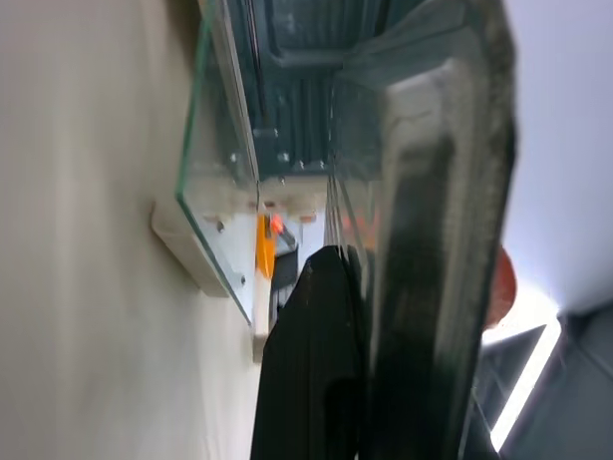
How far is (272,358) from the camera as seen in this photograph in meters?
0.062

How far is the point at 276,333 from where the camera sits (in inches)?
2.52

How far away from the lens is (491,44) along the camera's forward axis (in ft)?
0.157

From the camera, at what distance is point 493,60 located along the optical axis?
4.9 centimetres

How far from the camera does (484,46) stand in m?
0.048

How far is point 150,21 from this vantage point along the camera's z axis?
0.190 meters

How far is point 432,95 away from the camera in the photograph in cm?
6.2

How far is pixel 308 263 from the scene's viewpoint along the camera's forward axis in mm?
78

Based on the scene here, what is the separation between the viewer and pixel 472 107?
0.054 meters
